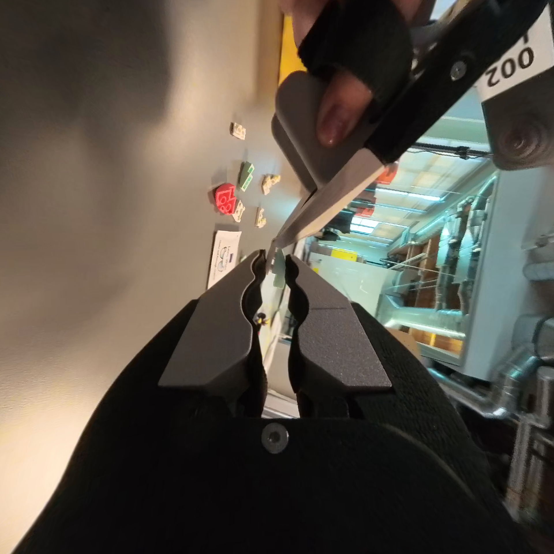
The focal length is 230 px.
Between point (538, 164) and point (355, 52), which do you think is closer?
point (355, 52)

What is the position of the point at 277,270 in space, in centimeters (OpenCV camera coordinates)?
(0.0, -0.4, 13.9)

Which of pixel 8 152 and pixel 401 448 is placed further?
pixel 8 152

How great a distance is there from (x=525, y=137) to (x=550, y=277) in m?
3.265

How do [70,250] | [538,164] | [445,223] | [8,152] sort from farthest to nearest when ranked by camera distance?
[445,223] > [538,164] > [70,250] > [8,152]

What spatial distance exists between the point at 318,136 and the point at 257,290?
7.7 cm

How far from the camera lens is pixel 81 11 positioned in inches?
3.01

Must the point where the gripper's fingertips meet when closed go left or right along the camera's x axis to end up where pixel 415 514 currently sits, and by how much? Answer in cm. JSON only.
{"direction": "right", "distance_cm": 2.4}

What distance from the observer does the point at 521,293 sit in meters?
2.504

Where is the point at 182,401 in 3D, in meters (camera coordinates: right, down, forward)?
(-0.025, 0.033, 0.061)

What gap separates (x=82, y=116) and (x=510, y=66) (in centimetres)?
20.8

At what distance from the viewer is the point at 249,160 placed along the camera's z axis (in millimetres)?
222

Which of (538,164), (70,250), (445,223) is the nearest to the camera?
(70,250)

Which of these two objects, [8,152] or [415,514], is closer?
[415,514]

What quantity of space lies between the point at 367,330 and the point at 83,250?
117 mm

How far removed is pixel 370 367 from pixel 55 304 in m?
0.118

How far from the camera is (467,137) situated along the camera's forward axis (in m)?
3.006

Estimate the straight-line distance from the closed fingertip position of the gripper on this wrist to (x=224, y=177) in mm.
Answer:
87

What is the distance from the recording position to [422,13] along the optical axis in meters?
0.095

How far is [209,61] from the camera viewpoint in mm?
139

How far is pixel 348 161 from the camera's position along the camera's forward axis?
0.110m

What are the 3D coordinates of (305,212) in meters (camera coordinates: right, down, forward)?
(0.014, -0.033, 0.119)

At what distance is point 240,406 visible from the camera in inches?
7.20

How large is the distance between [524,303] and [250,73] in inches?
139.67

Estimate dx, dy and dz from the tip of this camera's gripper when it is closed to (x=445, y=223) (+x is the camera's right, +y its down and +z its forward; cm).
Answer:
(334.8, -105.8, 447.6)

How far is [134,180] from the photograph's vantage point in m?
0.111

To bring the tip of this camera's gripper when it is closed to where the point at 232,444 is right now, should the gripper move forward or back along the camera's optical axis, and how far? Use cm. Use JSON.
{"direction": "back", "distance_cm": 10.4}
